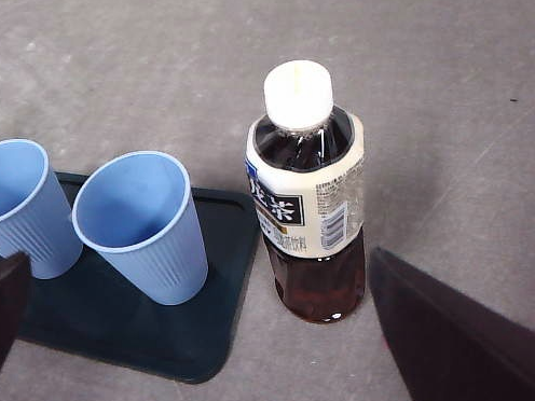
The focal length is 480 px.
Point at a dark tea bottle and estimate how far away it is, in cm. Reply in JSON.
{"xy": [304, 149], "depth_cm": 23.1}
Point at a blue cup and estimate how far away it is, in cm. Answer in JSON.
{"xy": [4, 195], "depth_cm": 41.4}
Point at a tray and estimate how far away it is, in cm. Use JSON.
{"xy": [86, 312], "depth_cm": 39.7}
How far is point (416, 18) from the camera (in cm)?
54.6
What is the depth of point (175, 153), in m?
0.495
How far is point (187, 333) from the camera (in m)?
0.367
